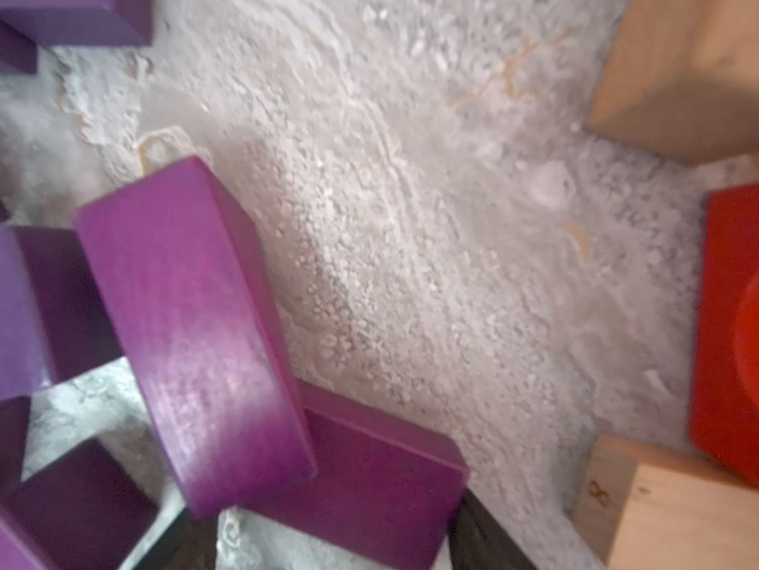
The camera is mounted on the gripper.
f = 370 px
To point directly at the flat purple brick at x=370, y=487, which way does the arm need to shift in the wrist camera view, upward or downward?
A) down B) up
B
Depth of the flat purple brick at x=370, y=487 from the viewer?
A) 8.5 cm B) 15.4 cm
A
